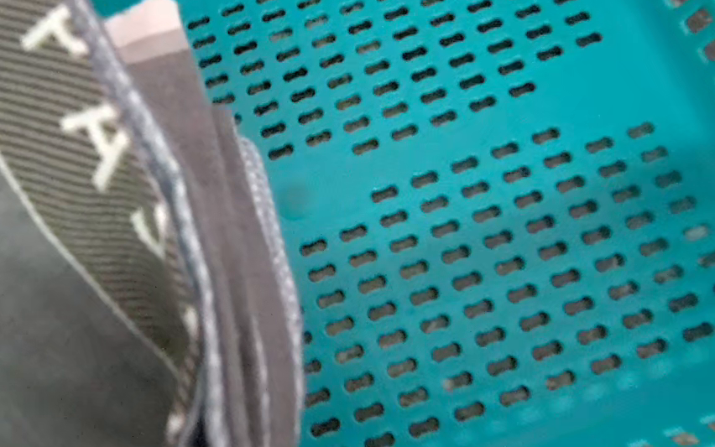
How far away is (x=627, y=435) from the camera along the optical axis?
20.5 centimetres

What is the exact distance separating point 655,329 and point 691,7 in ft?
0.339

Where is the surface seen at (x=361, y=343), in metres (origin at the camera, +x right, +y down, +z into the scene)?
(-0.001, 0.039, 0.208)

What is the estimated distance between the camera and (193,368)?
0.224ft

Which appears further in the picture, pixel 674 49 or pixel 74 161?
pixel 674 49

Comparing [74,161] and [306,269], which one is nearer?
[74,161]

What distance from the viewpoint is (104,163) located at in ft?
0.247

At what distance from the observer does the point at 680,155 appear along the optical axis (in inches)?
9.04

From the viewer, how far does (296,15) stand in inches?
9.03

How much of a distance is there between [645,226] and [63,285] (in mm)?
199

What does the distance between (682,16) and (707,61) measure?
17mm

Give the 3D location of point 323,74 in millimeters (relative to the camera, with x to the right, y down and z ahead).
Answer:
(-15, -56, 225)

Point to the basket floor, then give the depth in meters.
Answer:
(522,190), 0.223 meters

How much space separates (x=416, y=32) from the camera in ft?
0.761

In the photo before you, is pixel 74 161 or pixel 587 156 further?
pixel 587 156

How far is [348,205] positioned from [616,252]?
9.2 cm

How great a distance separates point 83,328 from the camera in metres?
0.096

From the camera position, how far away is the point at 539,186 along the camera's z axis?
0.224 metres
